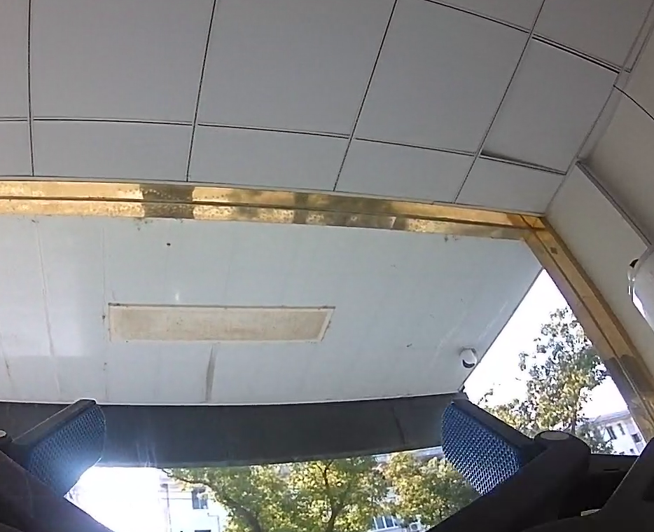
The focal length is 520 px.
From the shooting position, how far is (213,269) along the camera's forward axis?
2455 millimetres

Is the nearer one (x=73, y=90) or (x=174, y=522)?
(x=73, y=90)

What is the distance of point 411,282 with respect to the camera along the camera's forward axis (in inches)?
110.70

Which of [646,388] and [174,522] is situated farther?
[174,522]

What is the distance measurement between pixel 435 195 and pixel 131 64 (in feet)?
4.824

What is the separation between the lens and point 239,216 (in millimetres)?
2206

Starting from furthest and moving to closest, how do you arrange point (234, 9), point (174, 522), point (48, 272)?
1. point (174, 522)
2. point (48, 272)
3. point (234, 9)

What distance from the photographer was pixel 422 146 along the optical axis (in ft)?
7.254

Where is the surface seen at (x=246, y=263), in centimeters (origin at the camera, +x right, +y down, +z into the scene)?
(-38.3, -1.4, 246.9)

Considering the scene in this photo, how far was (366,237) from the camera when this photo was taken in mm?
2528

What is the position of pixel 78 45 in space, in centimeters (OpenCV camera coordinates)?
(-84.8, -78.2, 156.8)

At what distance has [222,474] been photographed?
3248 millimetres

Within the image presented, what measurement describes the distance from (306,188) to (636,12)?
1.784 m

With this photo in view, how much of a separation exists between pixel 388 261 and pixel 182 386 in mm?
1460

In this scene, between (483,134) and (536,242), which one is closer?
(483,134)

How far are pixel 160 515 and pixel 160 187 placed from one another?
2.366 meters

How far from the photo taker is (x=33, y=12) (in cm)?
143.2

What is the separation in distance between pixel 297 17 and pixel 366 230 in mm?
1098

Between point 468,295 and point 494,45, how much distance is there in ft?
4.963

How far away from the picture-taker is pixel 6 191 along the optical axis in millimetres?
1887

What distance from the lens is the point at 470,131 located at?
220.6 cm

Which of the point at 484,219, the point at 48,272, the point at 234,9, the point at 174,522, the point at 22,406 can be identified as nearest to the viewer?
the point at 234,9

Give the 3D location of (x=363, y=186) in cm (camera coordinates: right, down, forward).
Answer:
(16.2, -35.2, 229.9)
